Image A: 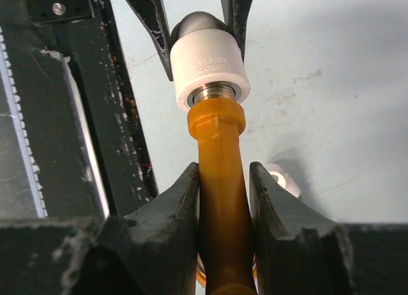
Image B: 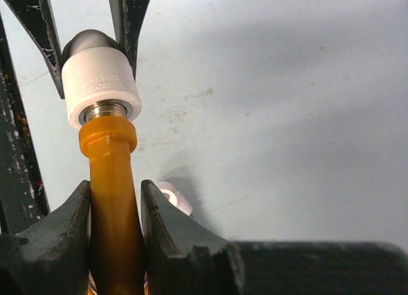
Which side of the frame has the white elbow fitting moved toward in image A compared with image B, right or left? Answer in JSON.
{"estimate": "right"}
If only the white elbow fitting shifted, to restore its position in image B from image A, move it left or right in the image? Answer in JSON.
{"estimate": "left"}
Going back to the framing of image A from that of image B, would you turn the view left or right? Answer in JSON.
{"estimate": "left"}
